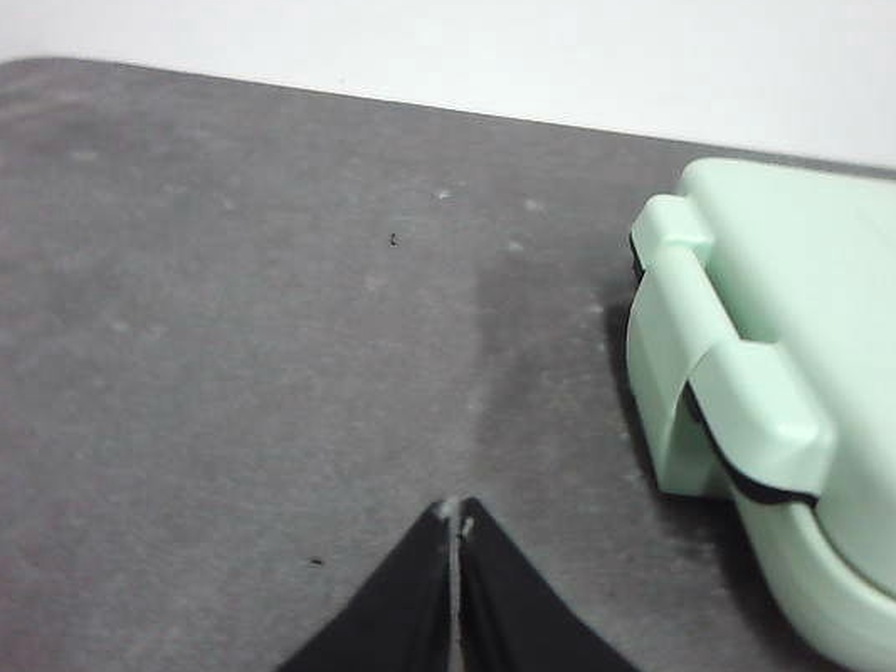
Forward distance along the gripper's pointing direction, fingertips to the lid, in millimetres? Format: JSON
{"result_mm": 173}

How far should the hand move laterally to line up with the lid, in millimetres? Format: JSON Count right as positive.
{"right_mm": 145}

